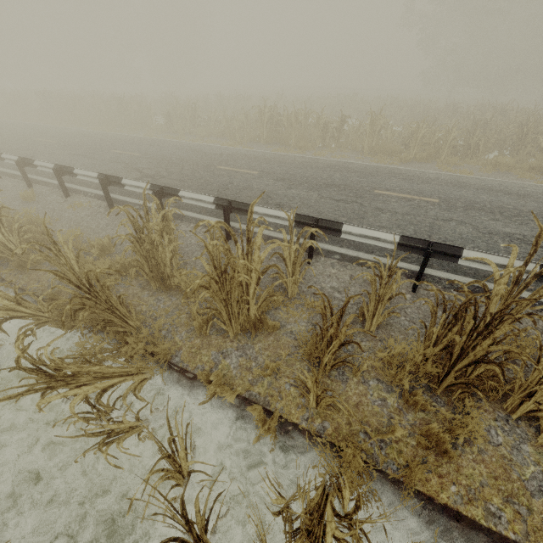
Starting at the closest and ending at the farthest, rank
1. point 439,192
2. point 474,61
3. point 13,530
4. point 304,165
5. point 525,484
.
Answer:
point 525,484 < point 13,530 < point 439,192 < point 304,165 < point 474,61

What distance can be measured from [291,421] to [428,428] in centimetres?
151

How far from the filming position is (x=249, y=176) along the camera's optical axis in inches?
375

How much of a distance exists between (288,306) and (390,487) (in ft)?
8.65

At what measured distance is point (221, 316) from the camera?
396 centimetres

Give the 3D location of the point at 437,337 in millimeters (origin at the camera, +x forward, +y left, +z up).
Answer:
(3168, -1935, -767)

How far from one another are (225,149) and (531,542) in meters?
14.2

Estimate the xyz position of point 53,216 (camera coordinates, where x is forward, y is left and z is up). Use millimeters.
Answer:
(7488, 6002, 1509)

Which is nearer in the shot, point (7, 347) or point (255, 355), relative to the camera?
point (255, 355)

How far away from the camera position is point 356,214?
7086 millimetres

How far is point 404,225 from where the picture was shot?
6.60 meters

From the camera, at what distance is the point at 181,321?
439cm

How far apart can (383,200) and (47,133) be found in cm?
1911

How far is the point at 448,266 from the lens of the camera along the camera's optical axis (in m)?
5.32

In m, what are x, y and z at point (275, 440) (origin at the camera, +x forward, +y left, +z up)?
(3.22, -0.05, -2.01)

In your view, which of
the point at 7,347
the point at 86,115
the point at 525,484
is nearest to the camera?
the point at 525,484

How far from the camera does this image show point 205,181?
9.12 meters

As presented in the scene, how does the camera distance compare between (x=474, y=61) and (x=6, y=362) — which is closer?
(x=6, y=362)

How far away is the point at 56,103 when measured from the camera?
21.6 meters

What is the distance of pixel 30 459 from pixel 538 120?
23.6 meters

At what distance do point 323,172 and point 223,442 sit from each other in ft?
29.6

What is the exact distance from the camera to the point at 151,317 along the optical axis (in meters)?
4.50

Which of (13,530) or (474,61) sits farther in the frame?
(474,61)
